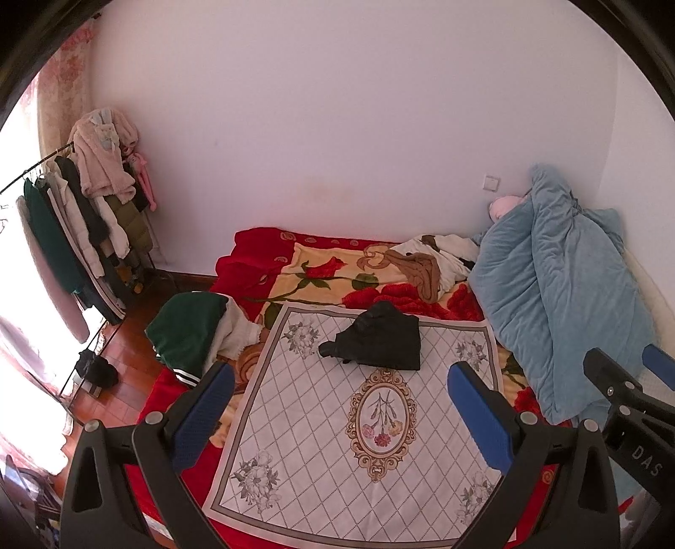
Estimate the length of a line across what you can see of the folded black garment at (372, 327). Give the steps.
True size ≈ 22.8 cm
Edges: (368, 366), (376, 302)
Apparent size = sqrt((376 - 368)^2 + (366 - 302)^2) = 64 px
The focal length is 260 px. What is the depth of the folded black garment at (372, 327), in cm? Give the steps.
Distance from the camera = focal length * true size / apparent size = 260 * 22.8 / 64 = 92.6 cm
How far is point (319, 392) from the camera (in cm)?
77.5
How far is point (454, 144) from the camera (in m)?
1.004
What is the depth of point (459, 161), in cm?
105.9
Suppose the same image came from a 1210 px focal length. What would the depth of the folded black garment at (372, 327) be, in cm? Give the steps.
Distance from the camera = focal length * true size / apparent size = 1210 * 22.8 / 64 = 431.1 cm
